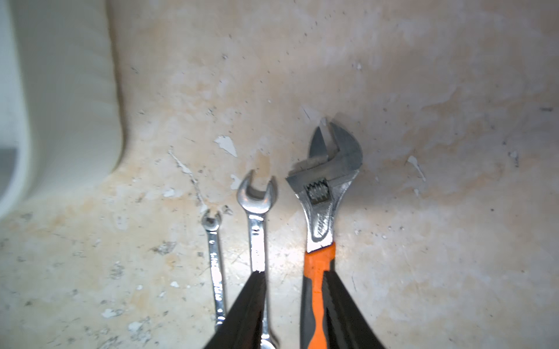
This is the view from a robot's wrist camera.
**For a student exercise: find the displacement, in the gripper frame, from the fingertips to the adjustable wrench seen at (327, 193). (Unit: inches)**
right: 1.3 in; up: 0.4 in; forward: 2.5 in

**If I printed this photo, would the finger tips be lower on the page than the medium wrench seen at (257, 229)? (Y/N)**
Y

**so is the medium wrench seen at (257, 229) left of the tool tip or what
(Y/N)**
Y

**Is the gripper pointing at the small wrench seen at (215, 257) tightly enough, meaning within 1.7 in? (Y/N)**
N

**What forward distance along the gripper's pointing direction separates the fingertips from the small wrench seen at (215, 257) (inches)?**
2.2 in

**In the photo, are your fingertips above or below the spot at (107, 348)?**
above

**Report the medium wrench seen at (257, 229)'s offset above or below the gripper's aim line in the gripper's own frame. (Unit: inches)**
down: 0.8 in

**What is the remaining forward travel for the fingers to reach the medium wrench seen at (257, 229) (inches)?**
2.3 in

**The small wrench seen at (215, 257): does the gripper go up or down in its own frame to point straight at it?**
down

